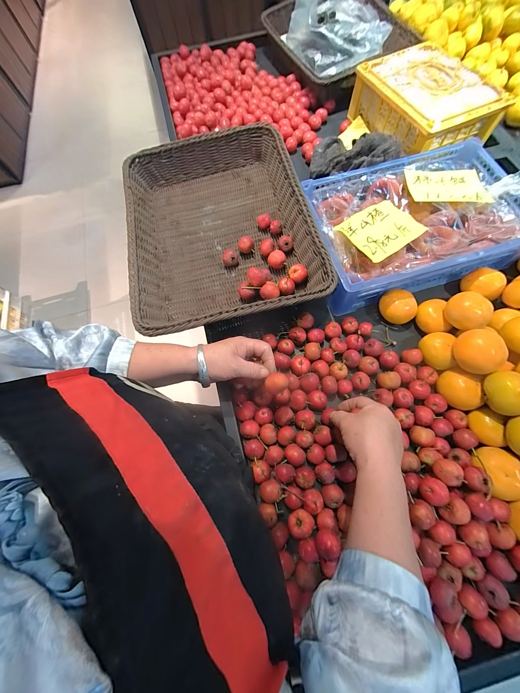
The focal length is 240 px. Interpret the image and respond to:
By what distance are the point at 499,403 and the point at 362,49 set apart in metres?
1.183

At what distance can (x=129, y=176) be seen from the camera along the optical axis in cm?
57.8

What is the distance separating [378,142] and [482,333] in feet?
1.600

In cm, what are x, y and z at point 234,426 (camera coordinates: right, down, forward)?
(-4.3, 13.5, 40.5)

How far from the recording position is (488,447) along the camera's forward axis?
0.395 m

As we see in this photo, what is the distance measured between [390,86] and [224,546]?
1.079m

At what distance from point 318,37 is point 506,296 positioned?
3.522 ft

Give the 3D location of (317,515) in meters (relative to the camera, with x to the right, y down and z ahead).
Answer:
(0.087, 0.256, 0.366)

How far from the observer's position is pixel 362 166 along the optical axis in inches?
21.88

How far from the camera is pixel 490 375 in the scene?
15.14 inches

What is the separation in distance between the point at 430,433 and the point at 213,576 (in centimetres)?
39.1

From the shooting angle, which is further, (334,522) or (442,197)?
(442,197)

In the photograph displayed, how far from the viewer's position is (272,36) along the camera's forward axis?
1.021m

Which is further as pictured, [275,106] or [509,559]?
[275,106]

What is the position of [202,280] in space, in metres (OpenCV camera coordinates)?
(-0.126, -0.145, 0.528)

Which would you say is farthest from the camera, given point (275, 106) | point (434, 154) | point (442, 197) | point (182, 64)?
point (182, 64)

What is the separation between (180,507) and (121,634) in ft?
0.220

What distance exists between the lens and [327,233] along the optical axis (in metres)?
0.475

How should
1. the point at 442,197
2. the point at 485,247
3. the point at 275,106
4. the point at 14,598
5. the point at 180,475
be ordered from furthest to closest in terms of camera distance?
the point at 275,106, the point at 442,197, the point at 485,247, the point at 180,475, the point at 14,598

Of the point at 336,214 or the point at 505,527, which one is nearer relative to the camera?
the point at 505,527

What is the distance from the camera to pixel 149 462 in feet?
0.645

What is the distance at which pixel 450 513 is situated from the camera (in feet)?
1.099

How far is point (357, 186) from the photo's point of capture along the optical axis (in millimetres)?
553
